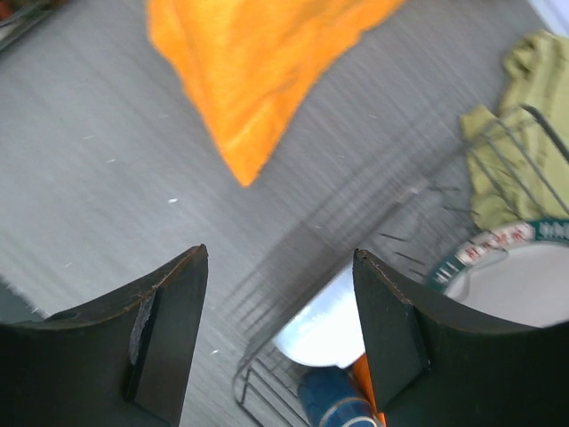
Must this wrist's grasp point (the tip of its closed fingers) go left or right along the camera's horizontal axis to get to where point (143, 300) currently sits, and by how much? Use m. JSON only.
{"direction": "left", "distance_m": 0.033}

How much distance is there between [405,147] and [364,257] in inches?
13.49

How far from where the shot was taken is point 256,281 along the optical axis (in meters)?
0.417

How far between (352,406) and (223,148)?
291 mm

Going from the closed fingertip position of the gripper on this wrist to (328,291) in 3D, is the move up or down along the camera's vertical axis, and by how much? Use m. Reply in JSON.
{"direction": "down", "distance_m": 0.051}

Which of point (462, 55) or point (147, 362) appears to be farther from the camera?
point (462, 55)

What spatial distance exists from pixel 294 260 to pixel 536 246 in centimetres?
26.4

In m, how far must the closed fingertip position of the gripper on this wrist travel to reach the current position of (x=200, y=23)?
0.243

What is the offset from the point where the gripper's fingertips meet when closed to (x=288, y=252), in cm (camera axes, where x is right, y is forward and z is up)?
(0.6, 27.1, -2.9)

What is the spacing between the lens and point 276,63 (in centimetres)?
33.9

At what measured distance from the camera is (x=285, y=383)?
0.429 m

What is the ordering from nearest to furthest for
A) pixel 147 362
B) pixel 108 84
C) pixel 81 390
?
pixel 81 390 → pixel 147 362 → pixel 108 84

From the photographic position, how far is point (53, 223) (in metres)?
0.380

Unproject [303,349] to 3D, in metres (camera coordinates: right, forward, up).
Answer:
(0.016, 0.316, -0.124)

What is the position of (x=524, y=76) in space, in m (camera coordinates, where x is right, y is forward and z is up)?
(0.297, 0.429, 0.171)

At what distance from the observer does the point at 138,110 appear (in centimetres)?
38.7

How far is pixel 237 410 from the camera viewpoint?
0.422 meters

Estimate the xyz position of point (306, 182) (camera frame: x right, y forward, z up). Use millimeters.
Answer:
(24, 419, 36)

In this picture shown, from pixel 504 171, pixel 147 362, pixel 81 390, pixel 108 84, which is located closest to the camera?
pixel 81 390

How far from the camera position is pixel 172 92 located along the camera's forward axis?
15.40 inches

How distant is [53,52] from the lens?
0.371 meters

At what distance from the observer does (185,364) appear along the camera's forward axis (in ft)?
0.384

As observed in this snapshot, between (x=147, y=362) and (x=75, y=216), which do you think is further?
(x=75, y=216)

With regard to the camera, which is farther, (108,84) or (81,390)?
(108,84)

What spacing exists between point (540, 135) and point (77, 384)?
52.0 cm

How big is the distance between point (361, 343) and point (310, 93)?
0.282 m

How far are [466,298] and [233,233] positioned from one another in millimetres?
278
